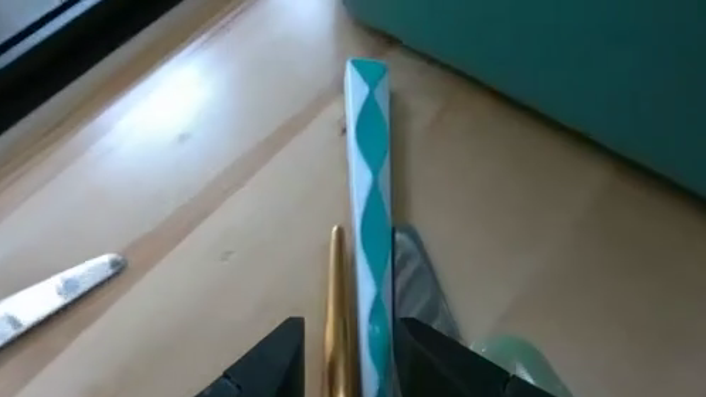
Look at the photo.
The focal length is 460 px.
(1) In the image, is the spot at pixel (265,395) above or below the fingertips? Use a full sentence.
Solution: In the image, the spot at pixel (265,395) is below the fingertips.
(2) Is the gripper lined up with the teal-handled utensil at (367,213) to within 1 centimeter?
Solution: Nope.
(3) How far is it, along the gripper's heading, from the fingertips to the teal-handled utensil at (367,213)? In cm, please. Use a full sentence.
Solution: Looking down the gripper's axis, the fingertips are behind the teal-handled utensil at (367,213) by 3.0 centimeters.
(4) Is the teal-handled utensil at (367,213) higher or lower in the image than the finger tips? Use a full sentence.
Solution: The teal-handled utensil at (367,213) is higher in the image.
